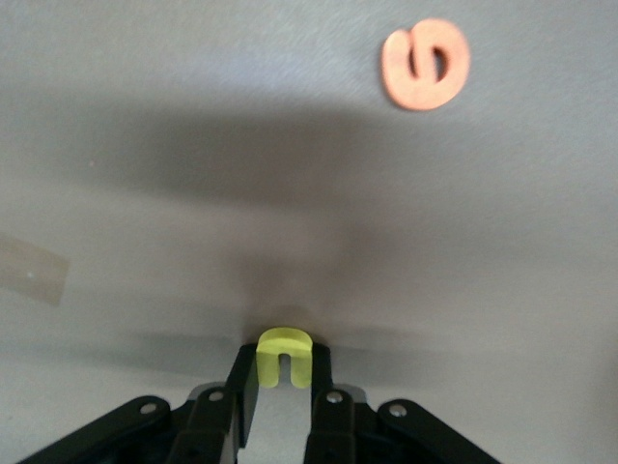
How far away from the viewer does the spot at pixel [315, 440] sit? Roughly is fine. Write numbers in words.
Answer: Four inches.
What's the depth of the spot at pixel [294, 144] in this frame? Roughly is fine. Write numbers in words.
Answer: Five inches.
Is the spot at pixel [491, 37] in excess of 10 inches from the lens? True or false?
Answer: False.
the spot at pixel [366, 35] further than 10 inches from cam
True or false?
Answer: False.
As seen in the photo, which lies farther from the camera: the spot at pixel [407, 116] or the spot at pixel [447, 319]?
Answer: The spot at pixel [447, 319].
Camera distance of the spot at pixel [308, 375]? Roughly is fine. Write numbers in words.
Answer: Six inches.
